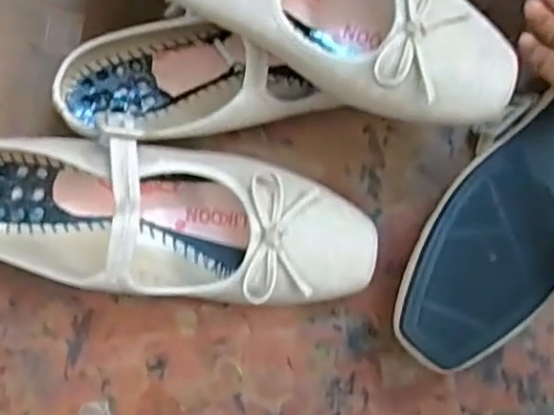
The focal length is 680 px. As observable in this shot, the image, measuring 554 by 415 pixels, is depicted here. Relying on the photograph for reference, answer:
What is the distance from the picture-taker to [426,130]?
0.453m

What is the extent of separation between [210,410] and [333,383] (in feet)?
0.256

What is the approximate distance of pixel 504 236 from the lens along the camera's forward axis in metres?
0.395

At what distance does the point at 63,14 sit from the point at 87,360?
214 millimetres

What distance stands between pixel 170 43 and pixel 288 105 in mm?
89

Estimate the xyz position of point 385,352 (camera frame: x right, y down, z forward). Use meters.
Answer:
(0.069, 0.092, 0.436)

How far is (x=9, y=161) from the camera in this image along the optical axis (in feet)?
1.290

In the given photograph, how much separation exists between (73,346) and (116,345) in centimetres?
2.5

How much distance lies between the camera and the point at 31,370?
396mm

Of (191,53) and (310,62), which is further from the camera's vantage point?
(191,53)

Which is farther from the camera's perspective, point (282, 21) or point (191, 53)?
point (191, 53)

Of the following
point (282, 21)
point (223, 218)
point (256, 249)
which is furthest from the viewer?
point (223, 218)

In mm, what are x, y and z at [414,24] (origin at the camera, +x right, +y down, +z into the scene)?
(71, -94, 353)

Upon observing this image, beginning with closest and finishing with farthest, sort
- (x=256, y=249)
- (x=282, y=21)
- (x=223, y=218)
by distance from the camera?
1. (x=282, y=21)
2. (x=256, y=249)
3. (x=223, y=218)

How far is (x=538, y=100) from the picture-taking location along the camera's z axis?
0.440 m

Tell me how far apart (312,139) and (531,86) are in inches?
6.01

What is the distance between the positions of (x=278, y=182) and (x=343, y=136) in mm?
79

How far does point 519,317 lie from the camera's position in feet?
1.277

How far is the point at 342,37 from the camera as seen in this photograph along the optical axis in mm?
389

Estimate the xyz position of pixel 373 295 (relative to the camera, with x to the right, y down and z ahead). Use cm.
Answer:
(6.2, 5.7, 44.1)

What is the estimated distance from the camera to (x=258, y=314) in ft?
1.373

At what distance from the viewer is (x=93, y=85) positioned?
0.405 metres

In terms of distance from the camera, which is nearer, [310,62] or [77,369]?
[310,62]
